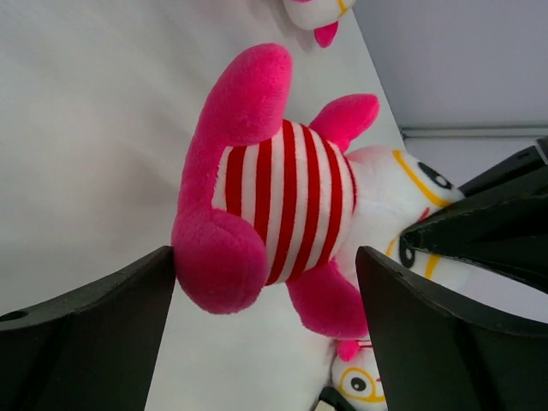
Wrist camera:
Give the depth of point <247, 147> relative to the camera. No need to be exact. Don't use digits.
fourteen centimetres

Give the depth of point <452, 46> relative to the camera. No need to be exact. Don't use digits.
fifty-five centimetres

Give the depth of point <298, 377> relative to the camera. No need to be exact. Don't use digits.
forty-three centimetres

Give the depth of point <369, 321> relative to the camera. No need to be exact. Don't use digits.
thirteen centimetres

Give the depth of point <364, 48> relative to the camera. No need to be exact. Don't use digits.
fifty centimetres

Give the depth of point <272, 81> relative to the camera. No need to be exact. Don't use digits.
thirteen centimetres

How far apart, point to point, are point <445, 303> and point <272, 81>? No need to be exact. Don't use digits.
nine centimetres

